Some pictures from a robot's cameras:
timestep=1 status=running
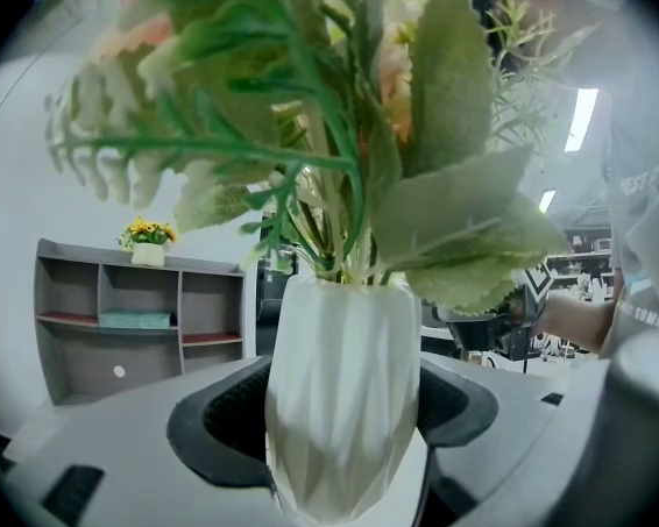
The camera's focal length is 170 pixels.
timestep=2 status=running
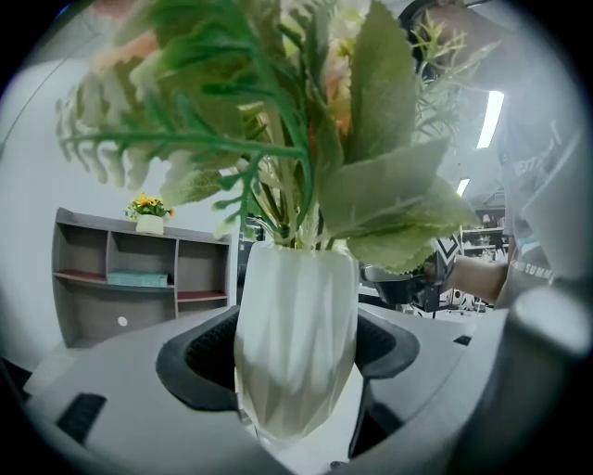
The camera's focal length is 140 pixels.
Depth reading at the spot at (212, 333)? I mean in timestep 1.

The image puts the spot at (212, 333) at a depth of 61.1 centimetres.

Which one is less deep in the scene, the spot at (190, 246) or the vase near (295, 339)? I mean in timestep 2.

Out of the spot at (190, 246) and the vase near (295, 339), closest to the camera is the vase near (295, 339).

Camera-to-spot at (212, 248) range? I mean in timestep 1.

The spot at (212, 248) lies at roughly 64.7 centimetres from the camera.

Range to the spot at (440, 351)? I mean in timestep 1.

The camera depth at the spot at (440, 351) is 175.4 centimetres.

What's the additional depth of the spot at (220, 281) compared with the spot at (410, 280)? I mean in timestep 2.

The distance from the camera to the spot at (220, 281) minus the distance to the spot at (410, 280) comes out to 42.7 centimetres.

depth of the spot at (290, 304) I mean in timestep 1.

The z-distance from the camera to the spot at (290, 304) is 8.2 centimetres.

